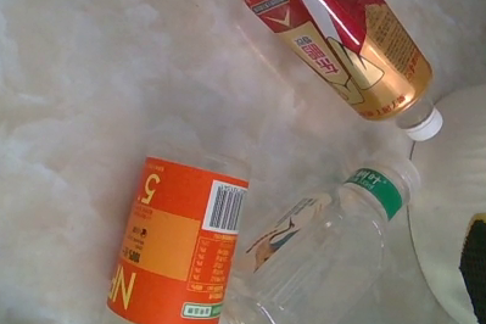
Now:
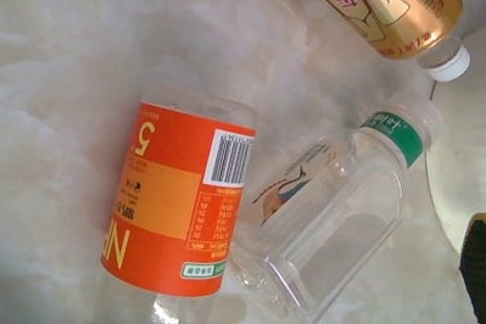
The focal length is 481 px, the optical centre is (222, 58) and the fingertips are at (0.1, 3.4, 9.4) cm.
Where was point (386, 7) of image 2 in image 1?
[364, 74]
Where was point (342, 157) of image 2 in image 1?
[328, 210]
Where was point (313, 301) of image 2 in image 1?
out of view
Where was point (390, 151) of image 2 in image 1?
[372, 205]
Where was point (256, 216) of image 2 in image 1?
[249, 264]
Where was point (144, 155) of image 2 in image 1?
[149, 203]
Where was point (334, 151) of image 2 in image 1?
[320, 204]
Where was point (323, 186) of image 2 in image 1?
[310, 237]
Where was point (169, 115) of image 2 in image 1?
[172, 166]
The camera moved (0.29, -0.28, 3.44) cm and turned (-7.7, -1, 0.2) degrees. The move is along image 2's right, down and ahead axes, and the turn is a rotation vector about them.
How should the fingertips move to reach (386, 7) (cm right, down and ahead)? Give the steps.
Match in image 1: (364, 74)
Lens distortion: small, but the shift is too small to rely on once the turn is undone
Estimated depth ≈ 28.8 cm
Right of the camera = (x − centre x) × depth / focal length = (386 − 222) × 28.8 / 481 = 9.8 cm
Down from the camera = (y − centre y) × depth / focal length = (7 − 58) × 28.8 / 481 = -3.1 cm
Offset = (right, down, depth) − fingertips = (9.8, -3.1, 28.8) − (0.1, 3.4, 9.4) = (9.7, -6.5, 19.4) cm
Between the fingers? no
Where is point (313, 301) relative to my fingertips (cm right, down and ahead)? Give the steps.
Match in image 1: out of view, so can't triangulate
Estimated depth ≈ 25.0 cm
Right of the camera = (x − centre x) × depth / focal length = (313 − 222) × 25.0 / 481 = 4.7 cm
Down from the camera = (y − centre y) × depth / focal length = (301 − 58) × 25.0 / 481 = 12.6 cm
Offset = (right, down, depth) − fingertips = (4.7, 12.6, 25.0) − (0.1, 3.4, 9.4) = (4.6, 9.2, 15.6) cm
Between the fingers? no
